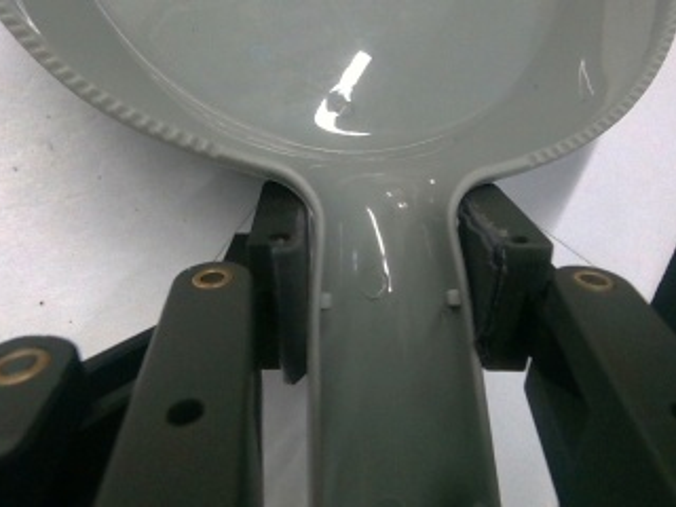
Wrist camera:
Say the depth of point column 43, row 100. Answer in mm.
In this image, the depth of point column 43, row 100 is roughly 115 millimeters.
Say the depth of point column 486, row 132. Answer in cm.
Measured from the camera, point column 486, row 132 is 11.5 centimeters away.
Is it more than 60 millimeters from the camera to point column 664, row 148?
Yes
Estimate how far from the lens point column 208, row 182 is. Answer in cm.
In this image, the depth of point column 208, row 182 is roughly 11.7 centimeters.
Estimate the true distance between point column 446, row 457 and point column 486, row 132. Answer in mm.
As the crow flies, point column 446, row 457 to point column 486, row 132 is 78 millimeters.
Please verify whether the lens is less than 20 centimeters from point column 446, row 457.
Yes
